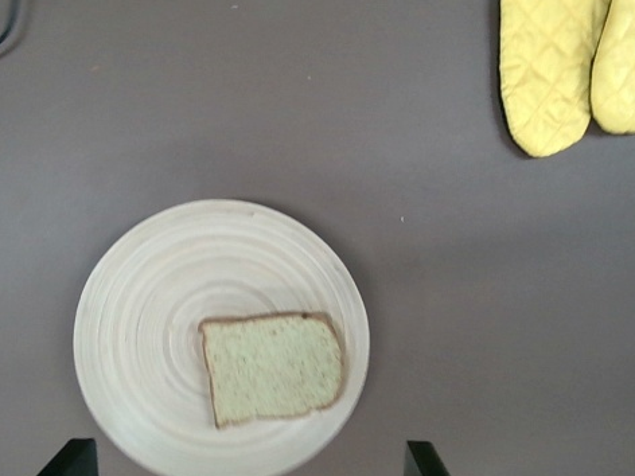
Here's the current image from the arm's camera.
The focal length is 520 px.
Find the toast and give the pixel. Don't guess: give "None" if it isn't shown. column 275, row 367
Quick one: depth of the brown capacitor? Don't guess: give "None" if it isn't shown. None
